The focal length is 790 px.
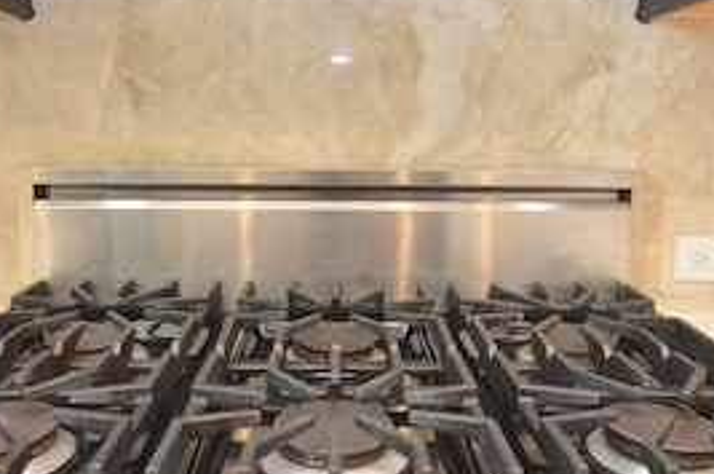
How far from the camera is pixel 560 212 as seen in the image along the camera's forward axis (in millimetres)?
1324

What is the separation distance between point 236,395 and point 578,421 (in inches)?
14.1

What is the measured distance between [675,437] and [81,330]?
748 millimetres

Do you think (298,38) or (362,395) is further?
(298,38)

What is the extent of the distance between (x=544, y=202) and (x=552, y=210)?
19 millimetres

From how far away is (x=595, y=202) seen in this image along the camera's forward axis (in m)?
1.34

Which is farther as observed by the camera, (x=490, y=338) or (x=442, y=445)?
(x=490, y=338)

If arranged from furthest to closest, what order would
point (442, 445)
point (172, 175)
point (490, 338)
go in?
point (172, 175) → point (490, 338) → point (442, 445)

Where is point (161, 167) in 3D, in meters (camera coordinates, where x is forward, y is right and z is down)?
(1.33, -0.33, -0.12)

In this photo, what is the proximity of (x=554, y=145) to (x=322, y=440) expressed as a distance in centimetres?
76

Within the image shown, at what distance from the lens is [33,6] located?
129 cm

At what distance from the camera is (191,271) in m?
1.32

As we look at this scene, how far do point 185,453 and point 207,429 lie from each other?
3 centimetres

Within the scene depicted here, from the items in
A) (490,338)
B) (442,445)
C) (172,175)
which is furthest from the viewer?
(172,175)

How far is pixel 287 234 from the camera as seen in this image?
131 centimetres

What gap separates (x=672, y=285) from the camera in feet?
4.58

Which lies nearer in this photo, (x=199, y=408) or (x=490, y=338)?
(x=199, y=408)

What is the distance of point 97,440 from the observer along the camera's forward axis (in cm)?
84

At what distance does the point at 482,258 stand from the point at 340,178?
27 centimetres

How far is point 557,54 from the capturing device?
1335 millimetres

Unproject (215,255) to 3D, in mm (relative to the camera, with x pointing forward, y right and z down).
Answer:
(1320, -235, 26)

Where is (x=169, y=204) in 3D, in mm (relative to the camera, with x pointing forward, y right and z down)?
(1308, -310, -57)

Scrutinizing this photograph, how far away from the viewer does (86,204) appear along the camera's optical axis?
131 centimetres
